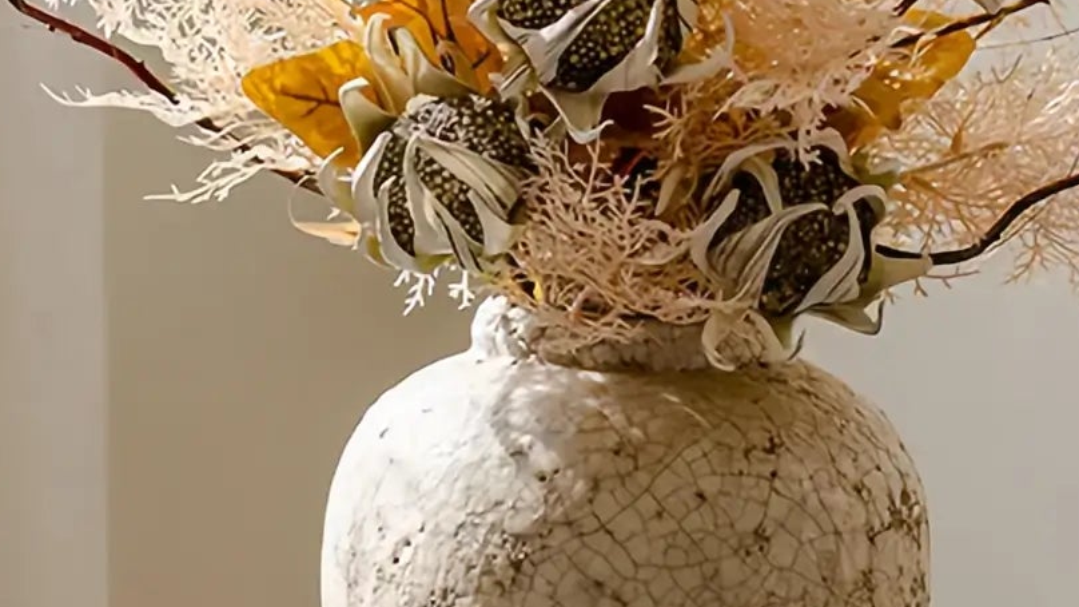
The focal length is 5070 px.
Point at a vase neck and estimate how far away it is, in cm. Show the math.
Position in the image: (589, 344)
Opposite edges: (474, 326), (781, 358)
Size in the image = sqrt((781 - 474)^2 + (358 - 326)^2) = 309 px
True size: about 13.3 cm
Distance = focal length * true size / size in the image = 5070 * 13.3 / 309 = 218.2 cm
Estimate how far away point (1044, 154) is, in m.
2.207
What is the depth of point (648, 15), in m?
2.067
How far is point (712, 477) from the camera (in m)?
2.124
